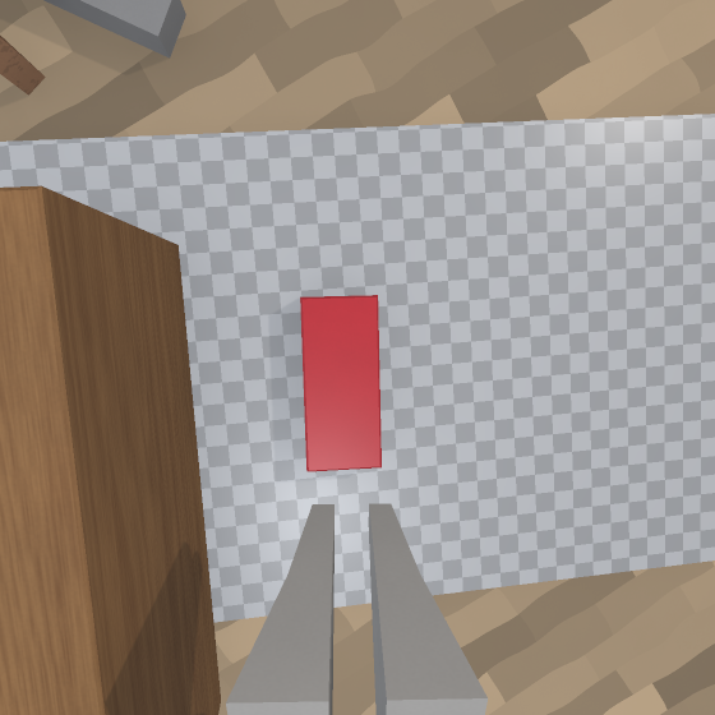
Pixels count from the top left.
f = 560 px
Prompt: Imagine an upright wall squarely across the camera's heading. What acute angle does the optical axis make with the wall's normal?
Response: 81 deg

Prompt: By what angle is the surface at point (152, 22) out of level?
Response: 0 deg

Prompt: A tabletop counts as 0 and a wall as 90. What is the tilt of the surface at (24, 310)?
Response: 0 deg

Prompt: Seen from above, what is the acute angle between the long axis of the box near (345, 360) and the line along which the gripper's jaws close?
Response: 89 deg

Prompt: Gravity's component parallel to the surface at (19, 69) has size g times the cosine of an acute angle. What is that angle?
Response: 0 deg

